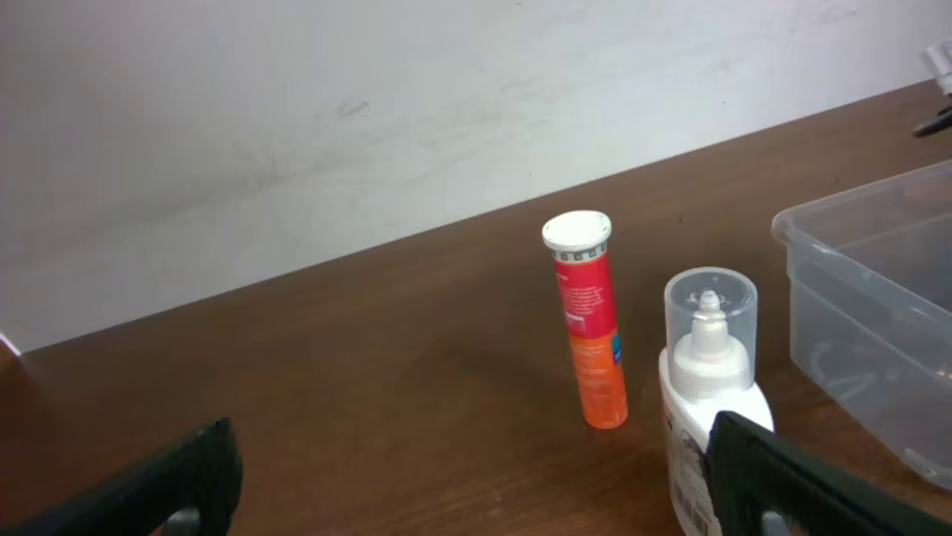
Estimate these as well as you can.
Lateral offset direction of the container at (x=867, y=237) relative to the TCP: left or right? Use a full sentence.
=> Relative to the gripper, the container at (x=867, y=237) is on the right.
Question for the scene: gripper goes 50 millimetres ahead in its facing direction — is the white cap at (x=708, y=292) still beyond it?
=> Yes
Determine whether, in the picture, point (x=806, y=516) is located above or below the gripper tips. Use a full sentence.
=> Point (x=806, y=516) appears below the gripper tips in the picture.
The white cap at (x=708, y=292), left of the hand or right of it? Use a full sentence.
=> For alignment with the white cap at (x=708, y=292), the direction of travel is right.
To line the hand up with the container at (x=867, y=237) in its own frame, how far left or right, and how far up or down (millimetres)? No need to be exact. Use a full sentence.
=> The sideways and vertical offset from the gripper's axis to the container at (x=867, y=237) is 231 millimetres to the right and 35 millimetres down.
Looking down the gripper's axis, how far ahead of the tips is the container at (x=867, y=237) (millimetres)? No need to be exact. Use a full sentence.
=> For the fingertips to be even with the container at (x=867, y=237), the arm must advance 192 millimetres.
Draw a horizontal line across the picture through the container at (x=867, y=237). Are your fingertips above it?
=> No.
